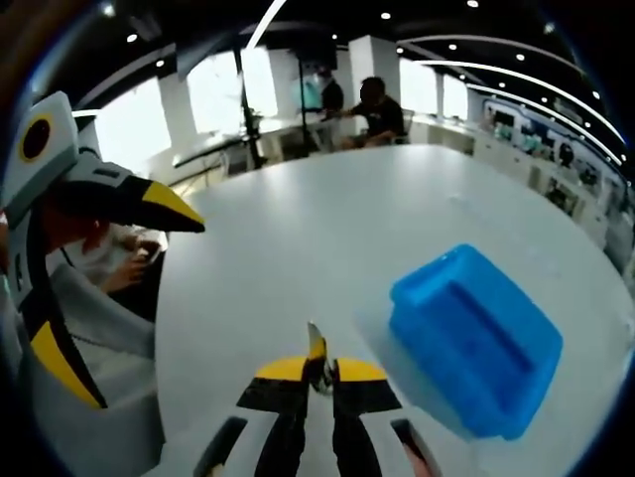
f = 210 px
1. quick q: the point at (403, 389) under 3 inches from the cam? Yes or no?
No
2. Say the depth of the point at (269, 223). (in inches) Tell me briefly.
13.5 inches.
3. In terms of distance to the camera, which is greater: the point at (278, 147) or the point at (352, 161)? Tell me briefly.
The point at (278, 147) is the farther one.
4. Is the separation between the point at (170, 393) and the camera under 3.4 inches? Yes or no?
No
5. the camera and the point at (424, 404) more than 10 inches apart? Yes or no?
No
